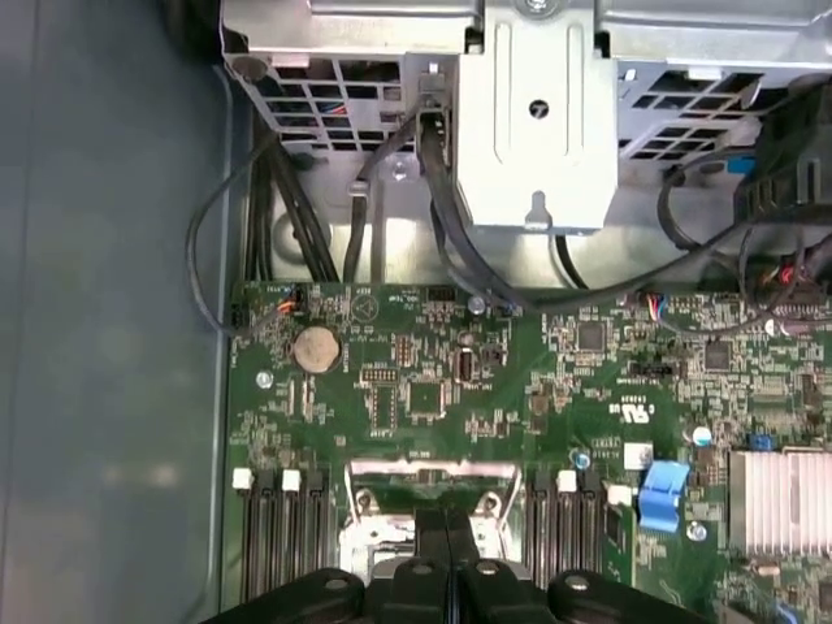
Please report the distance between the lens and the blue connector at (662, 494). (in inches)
Roughly 8.9 inches.
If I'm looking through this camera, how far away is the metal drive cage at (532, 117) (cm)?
Approximately 15.3 centimetres.
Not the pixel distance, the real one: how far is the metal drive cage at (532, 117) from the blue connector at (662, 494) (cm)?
roughly 17.2 centimetres
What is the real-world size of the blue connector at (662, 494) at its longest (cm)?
It's about 3.2 centimetres long.
